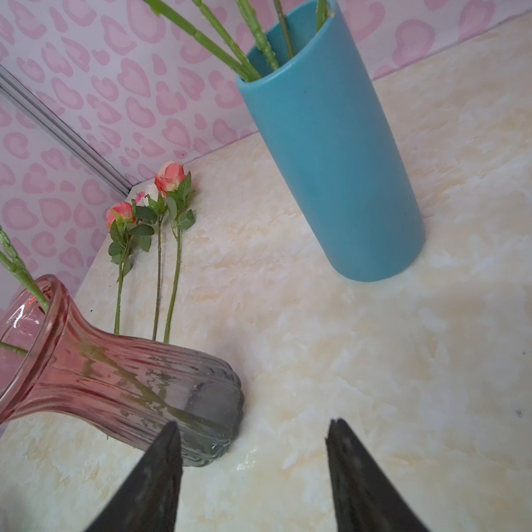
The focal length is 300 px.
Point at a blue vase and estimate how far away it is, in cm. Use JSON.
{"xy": [315, 107], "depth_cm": 17.8}
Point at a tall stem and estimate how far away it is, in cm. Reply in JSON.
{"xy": [176, 235], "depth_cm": 58.4}
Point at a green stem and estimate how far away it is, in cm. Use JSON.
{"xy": [250, 17], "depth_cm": 19.6}
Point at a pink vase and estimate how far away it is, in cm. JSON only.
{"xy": [126, 383], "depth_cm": 23.5}
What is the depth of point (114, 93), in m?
0.662
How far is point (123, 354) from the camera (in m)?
0.240
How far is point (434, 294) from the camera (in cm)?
27.0
